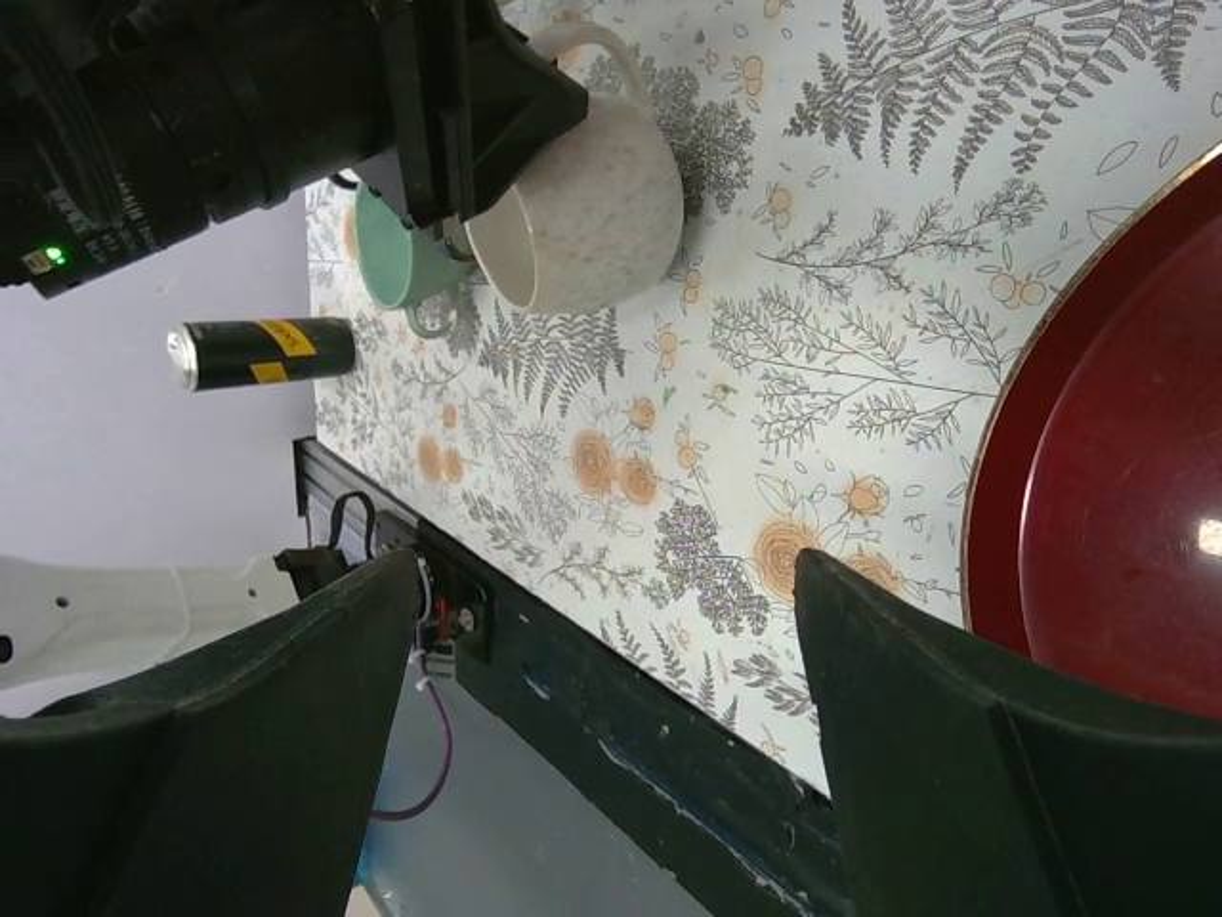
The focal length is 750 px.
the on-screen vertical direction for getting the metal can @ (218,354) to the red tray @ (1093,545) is down
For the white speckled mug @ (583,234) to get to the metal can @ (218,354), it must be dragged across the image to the left.
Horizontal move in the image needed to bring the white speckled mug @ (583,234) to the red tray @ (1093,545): right.
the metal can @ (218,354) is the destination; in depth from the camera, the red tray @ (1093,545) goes farther
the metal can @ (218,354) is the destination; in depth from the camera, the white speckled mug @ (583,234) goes farther
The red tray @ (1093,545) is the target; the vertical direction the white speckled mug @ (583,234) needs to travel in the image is down.
